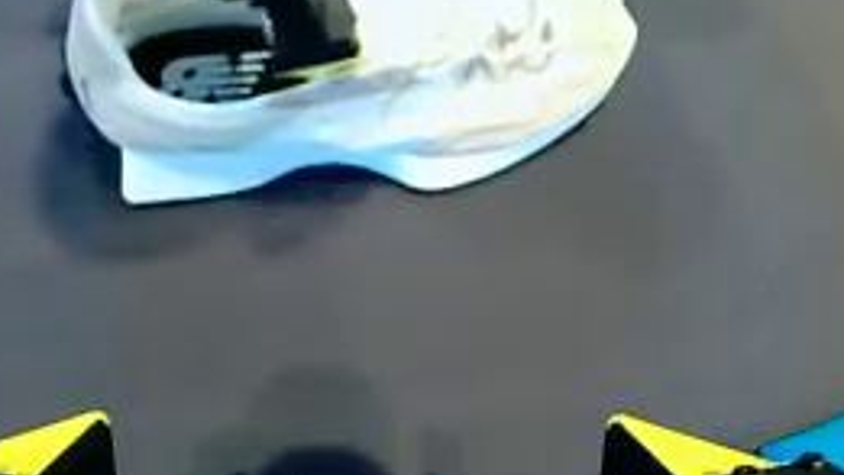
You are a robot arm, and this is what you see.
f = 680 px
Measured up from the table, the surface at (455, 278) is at 0 centimeters.
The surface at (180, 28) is 5 centimeters above the table.
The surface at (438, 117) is 5 centimeters above the table.
